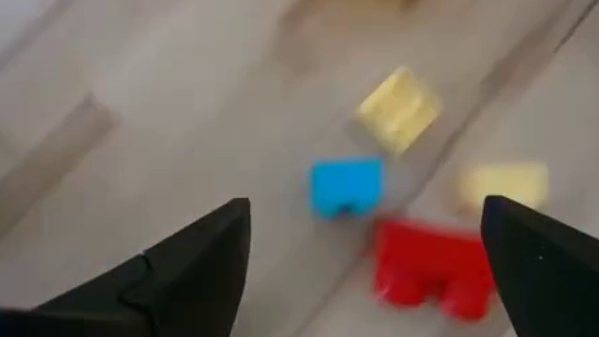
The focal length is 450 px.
To push the small blue plastic block near (346, 183) toward the red plastic block near (437, 266), which side of the small blue plastic block near (346, 183) does my hand go on, left or right, from the camera's view?
Left.
Suppose a toss meant for the red plastic block near (437, 266) hit the small blue plastic block near (346, 183) instead. Did it go wide to the left or right of the target, as seen by the camera?
Left.
Scanning this photo from bottom to top, which of the red plastic block near (437, 266) or the small blue plastic block near (346, 183) do you reach last?
The small blue plastic block.
